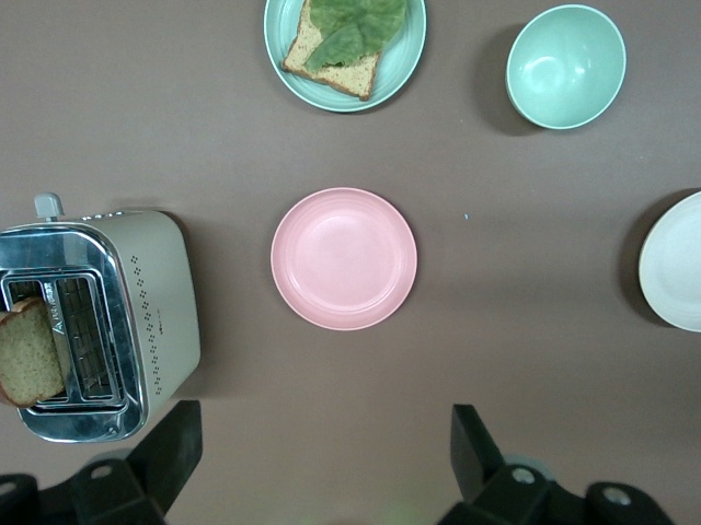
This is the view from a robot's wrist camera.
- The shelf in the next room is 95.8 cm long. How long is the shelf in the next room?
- The shelf in the next room is 95.8 cm long.
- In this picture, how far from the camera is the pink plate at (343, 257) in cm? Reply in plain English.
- It's 59.8 cm away.
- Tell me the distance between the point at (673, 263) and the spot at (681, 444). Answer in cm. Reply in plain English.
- Looks like 29.0 cm.
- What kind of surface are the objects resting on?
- They are on a plain, smooth grey-brown surface.
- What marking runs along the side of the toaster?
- Small dark dots or specks
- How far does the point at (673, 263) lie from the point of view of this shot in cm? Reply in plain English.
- About 55.7 cm from the camera.
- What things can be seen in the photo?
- There is a toaster with a slice of bread, three plates, a bowl, another slice of bread with green leaves on it, and black gripper fingers.
